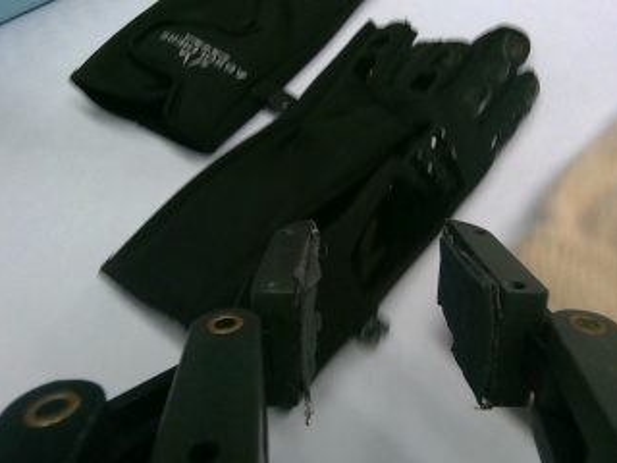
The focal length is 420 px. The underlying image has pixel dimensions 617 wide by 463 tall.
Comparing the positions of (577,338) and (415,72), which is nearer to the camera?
(577,338)

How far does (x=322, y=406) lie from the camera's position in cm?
13.9

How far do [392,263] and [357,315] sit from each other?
0.03 metres

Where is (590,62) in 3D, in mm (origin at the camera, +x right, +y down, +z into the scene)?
(153, -92, 214)

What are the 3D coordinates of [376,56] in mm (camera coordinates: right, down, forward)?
(35, -89, 211)

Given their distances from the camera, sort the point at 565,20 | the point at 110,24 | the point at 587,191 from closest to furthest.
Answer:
the point at 587,191 < the point at 565,20 < the point at 110,24

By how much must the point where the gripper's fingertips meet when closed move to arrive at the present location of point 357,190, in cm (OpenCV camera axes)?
(0.2, -2.3, 5.5)

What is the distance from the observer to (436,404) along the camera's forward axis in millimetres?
135

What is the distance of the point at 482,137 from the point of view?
18.0 centimetres

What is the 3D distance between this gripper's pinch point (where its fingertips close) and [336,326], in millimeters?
43

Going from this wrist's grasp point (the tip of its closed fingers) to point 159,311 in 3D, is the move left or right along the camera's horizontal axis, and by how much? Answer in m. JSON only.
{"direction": "left", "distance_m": 0.073}

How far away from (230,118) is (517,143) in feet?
0.45

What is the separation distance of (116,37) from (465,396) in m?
0.23

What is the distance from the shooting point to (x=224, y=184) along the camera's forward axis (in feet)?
0.59

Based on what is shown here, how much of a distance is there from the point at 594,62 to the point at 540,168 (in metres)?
0.09

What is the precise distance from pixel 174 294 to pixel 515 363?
0.12 meters

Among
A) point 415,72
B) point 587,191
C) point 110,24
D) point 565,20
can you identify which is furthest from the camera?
point 110,24

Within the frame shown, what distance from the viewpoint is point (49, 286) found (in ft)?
0.57

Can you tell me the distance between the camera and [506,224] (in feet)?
0.55

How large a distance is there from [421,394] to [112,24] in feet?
0.89

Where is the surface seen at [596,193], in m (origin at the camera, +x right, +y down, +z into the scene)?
(0.109, -0.014, 0.149)

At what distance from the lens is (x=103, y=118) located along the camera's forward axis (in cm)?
22.1

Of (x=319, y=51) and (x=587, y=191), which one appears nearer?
(x=587, y=191)

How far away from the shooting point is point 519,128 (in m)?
0.19

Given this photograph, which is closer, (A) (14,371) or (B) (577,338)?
(B) (577,338)

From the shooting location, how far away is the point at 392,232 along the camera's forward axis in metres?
0.16

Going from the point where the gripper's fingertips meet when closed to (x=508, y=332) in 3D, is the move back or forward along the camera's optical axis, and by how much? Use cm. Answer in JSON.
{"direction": "back", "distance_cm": 4.1}
